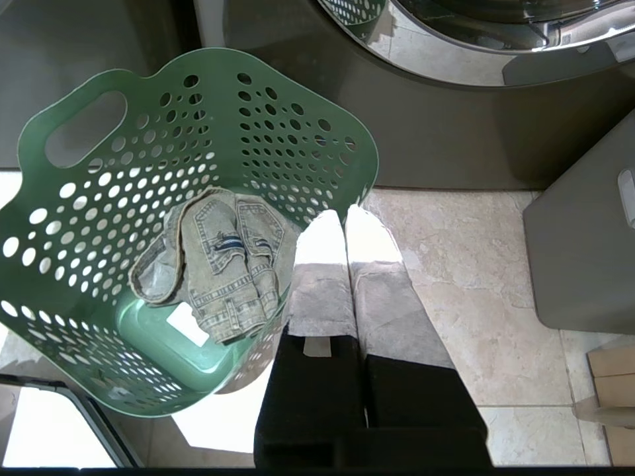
<question>Could you work out the distance between pixel (519, 238) and pixel (45, 295)?
A. 135.0 centimeters
B. 74.2 centimeters
C. 245.6 centimeters</question>
<answer>B. 74.2 centimeters</answer>
<question>Could you estimate how far pixel (519, 238) is from the camera?
A. 77.5 centimeters
B. 34.0 centimeters
C. 51.4 centimeters</question>
<answer>A. 77.5 centimeters</answer>
<question>How far off is pixel (107, 206) from whoever took this picture?
A. 53.7 centimeters
B. 17.9 centimeters
C. 31.0 centimeters</question>
<answer>A. 53.7 centimeters</answer>
<question>How far into the scene is pixel (529, 133), counting from the camera?
A. 62.8 centimeters
B. 30.7 centimeters
C. 128.6 centimeters</question>
<answer>A. 62.8 centimeters</answer>
<question>Can you tell how far pixel (221, 63) is from the camera?
A. 13.8 centimeters
B. 32.7 centimeters
C. 50.2 centimeters
D. 21.3 centimeters</question>
<answer>C. 50.2 centimeters</answer>
<question>How far away from the viewer does pixel (622, 26) sit?
A. 64.3 centimeters
B. 43.8 centimeters
C. 94.4 centimeters</question>
<answer>B. 43.8 centimeters</answer>
<question>What depth does the camera see pixel (464, 85) at?
A. 52.0 centimeters
B. 33.0 centimeters</question>
<answer>A. 52.0 centimeters</answer>
